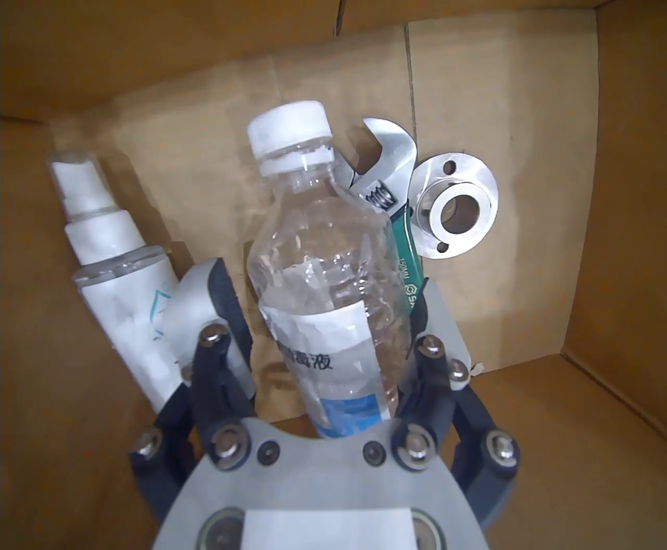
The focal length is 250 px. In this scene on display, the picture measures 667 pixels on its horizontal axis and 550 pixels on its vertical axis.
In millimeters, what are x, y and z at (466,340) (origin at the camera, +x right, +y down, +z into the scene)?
(104, 46, 181)

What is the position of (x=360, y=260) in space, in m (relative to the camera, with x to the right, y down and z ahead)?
(0.013, -0.006, 0.093)

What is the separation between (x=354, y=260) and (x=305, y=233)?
0.021m

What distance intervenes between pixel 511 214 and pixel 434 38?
10.3cm

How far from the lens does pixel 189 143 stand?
120 mm

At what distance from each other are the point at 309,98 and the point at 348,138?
0.026 metres

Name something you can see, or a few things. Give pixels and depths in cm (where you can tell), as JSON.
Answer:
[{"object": "green-handled adjustable wrench", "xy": [391, 172], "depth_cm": 12.5}, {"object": "clear water bottle", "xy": [323, 250]}, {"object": "metal flange", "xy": [458, 210], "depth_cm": 14.4}, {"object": "white spray bottle", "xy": [120, 292], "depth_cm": 11.4}]

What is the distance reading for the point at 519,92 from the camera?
122 mm

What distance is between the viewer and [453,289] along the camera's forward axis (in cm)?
16.4

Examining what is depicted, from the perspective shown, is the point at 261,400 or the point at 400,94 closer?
the point at 400,94

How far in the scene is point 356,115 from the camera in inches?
4.79

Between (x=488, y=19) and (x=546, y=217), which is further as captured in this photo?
(x=546, y=217)

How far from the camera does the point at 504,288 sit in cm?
16.6

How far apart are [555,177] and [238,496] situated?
0.209 meters

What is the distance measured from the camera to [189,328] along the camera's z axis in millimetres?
91

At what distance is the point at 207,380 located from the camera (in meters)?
0.076

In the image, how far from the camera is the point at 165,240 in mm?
138

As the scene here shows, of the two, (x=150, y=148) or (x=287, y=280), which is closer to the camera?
(x=287, y=280)
